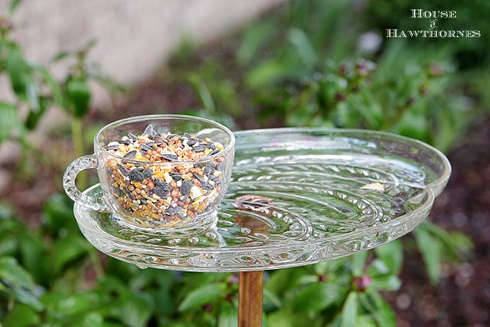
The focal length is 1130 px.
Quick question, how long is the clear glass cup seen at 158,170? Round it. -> Approximately 10 centimetres.
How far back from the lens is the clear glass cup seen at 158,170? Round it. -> Approximately 67 centimetres.
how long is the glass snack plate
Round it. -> Approximately 23 centimetres.
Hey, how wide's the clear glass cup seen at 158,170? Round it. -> Approximately 7 centimetres.
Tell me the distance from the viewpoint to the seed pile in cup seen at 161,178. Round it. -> Approximately 67 centimetres.
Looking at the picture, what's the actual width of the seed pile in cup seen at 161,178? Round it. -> Approximately 7 centimetres.
